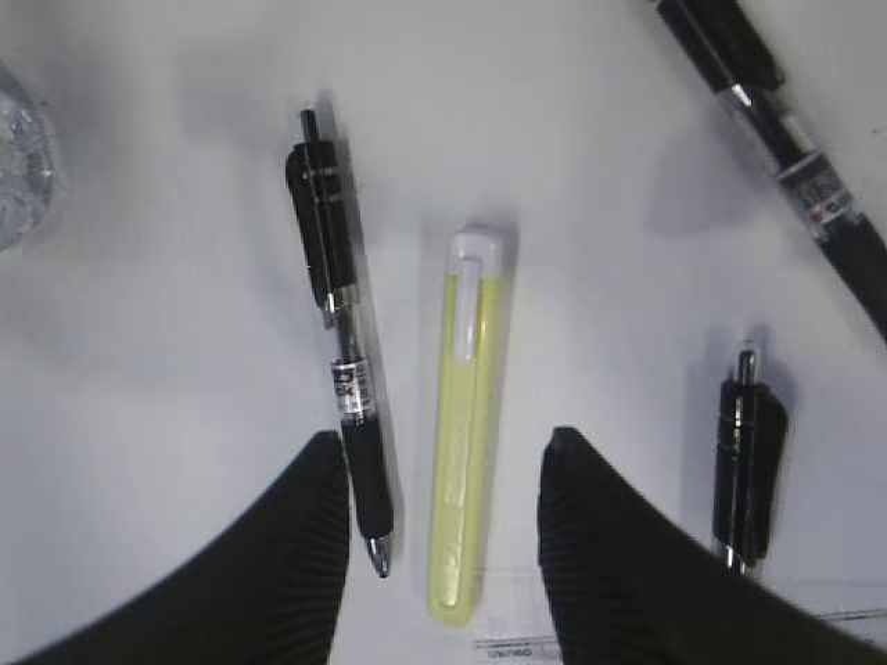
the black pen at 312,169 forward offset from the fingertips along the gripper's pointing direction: 9.4 centimetres.
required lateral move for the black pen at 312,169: Left.
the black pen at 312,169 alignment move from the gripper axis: 3.5 centimetres left; 2.8 centimetres up.
